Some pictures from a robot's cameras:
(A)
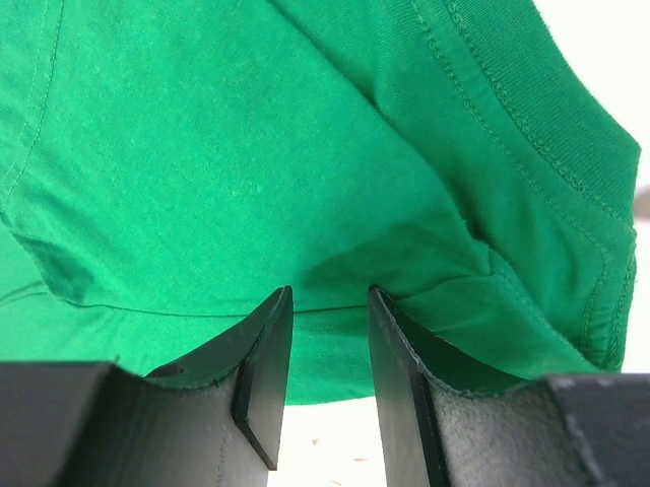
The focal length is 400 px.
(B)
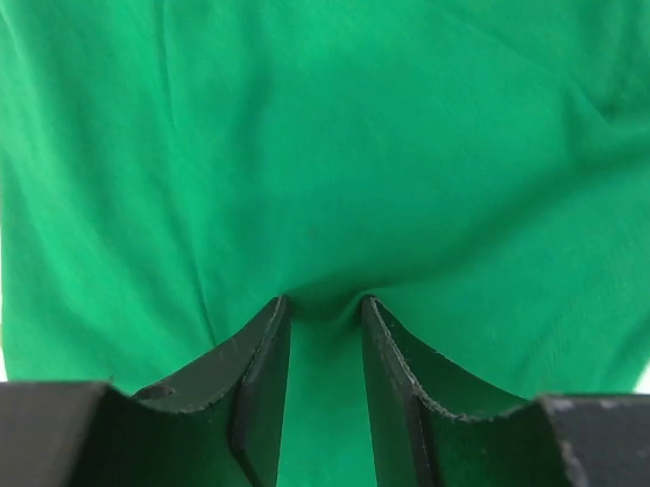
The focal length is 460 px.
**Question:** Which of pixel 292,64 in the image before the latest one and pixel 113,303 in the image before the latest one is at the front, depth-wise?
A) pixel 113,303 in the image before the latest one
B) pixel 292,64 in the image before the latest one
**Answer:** B

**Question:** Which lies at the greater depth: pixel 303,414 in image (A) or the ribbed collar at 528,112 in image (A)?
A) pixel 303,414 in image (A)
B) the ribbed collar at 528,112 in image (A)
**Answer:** A

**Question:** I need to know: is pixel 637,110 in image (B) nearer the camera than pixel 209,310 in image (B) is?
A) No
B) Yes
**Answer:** B

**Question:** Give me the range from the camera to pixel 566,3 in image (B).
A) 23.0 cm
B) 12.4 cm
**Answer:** B

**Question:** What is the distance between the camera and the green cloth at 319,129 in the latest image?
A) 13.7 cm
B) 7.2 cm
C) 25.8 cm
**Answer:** A

